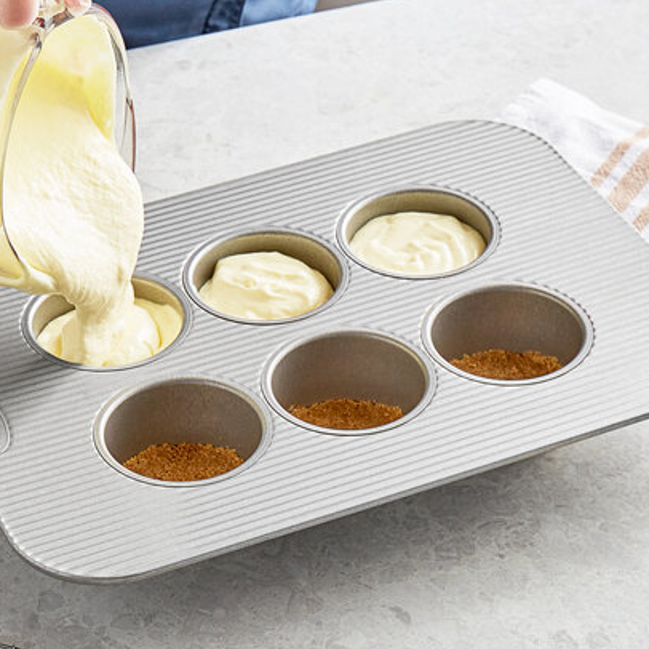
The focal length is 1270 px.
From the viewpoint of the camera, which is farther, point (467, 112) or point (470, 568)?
point (467, 112)

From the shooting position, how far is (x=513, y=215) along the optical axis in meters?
1.14

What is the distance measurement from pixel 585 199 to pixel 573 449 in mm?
241

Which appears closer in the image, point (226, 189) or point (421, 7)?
point (226, 189)

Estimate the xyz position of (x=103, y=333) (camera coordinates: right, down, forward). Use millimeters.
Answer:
(-179, 7, 1028)

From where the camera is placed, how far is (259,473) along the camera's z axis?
35.4 inches

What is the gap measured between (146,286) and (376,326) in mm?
209

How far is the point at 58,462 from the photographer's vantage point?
917 mm

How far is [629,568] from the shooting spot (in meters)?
0.92

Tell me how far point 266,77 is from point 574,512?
724mm

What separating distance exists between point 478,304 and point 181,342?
0.26 m

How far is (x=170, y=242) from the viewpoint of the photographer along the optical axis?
1.13m

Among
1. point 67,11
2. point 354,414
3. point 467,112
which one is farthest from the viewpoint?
point 467,112

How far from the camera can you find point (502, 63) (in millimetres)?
1501

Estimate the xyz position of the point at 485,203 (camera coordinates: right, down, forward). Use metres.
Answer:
(0.15, -0.11, 1.15)

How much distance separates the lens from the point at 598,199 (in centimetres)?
114

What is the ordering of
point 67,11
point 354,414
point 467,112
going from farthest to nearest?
point 467,112
point 354,414
point 67,11

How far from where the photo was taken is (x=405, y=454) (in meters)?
0.90

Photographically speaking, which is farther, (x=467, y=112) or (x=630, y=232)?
(x=467, y=112)

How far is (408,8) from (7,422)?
87 cm

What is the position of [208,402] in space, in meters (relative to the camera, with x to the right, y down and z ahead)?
(-0.09, 0.06, 1.01)

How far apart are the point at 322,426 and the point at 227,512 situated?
0.59ft

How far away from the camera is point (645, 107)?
1421mm
